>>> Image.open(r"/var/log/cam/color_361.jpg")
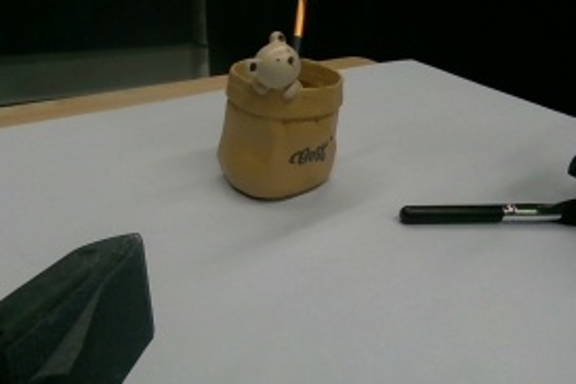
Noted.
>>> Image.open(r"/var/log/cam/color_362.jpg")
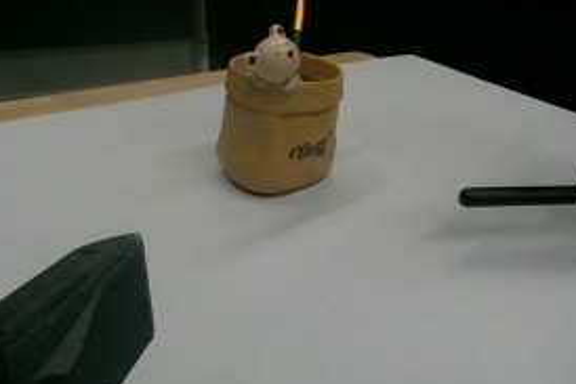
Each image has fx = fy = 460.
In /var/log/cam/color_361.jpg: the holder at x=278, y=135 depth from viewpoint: 0.287 m
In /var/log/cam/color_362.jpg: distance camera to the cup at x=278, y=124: 0.283 m
